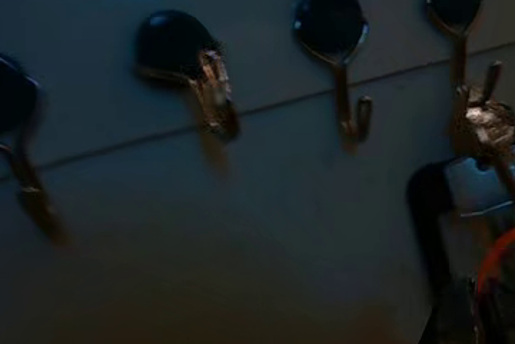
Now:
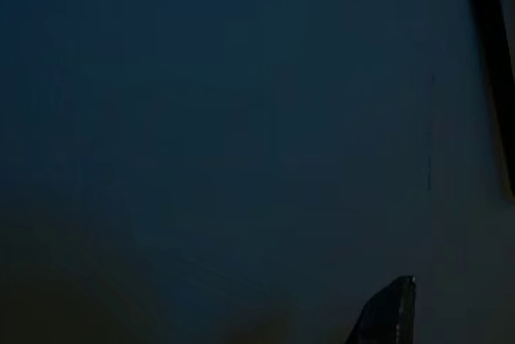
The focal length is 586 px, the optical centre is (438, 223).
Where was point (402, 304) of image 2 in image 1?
on the gripper
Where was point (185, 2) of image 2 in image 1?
[127, 305]
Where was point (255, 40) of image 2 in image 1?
[193, 327]
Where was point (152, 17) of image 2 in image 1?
[97, 322]
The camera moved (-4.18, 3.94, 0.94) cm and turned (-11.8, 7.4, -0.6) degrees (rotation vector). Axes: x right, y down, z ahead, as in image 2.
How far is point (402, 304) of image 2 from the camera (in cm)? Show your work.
Same point in image 1: it moves with the camera, so can't triangulate
Depth by eye: about 9.7 cm
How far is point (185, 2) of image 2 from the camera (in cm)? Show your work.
Same point in image 1: (127, 305)
Lens distortion: small
Corrected for the turn = (127, 305) rotated by (11.8, -7.4, 0.6) degrees = (25, 181)
Disparity in y = 181 - 2 = 179 px
Pixels from centre = 181 - 223 = -42 px
Depth = (focal length * move down - pixels from centre * move ahead) / disparity = (586 * 3.94 - (-42) * 0.94) / 179 = (2308.84 - (-39.48)) / 179 = 2348.32 / 179 = 13.1 cm
